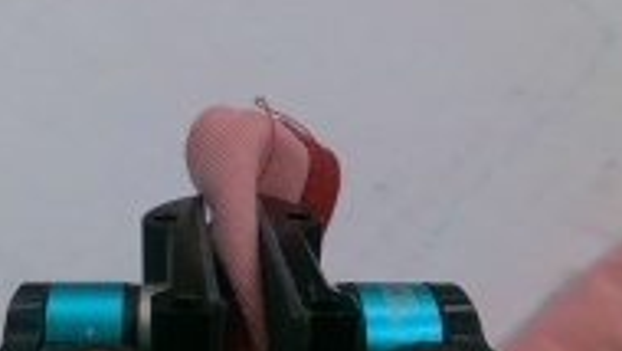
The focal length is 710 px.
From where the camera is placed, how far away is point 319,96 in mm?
256

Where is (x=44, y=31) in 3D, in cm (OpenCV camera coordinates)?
(-9.8, -5.4, 25.4)

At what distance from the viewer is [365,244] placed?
0.21m

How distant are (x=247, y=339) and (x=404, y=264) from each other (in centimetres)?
12.0

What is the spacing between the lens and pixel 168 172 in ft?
0.71

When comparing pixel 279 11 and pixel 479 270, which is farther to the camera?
pixel 279 11

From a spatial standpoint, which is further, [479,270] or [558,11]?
[558,11]

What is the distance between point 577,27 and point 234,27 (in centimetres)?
14.1

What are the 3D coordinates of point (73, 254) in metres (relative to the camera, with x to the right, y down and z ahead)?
(-0.065, 0.021, 0.188)

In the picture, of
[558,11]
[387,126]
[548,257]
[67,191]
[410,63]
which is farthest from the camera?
[558,11]

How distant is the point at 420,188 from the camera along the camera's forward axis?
0.23 meters

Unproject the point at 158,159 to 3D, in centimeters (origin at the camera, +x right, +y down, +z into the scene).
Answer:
(-4.8, -0.5, 22.0)

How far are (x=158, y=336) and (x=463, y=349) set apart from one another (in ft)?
0.11

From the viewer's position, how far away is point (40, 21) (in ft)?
0.85

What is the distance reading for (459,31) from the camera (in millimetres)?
303

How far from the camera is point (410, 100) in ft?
0.87

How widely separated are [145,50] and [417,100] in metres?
0.10

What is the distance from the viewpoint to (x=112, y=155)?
0.22 m

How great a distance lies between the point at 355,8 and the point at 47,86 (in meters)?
0.13

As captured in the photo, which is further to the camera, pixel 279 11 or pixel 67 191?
pixel 279 11

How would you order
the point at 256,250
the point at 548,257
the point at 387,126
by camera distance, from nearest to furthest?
the point at 256,250, the point at 548,257, the point at 387,126

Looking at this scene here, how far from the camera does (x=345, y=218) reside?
21.7 cm

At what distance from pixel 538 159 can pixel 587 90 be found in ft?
0.17
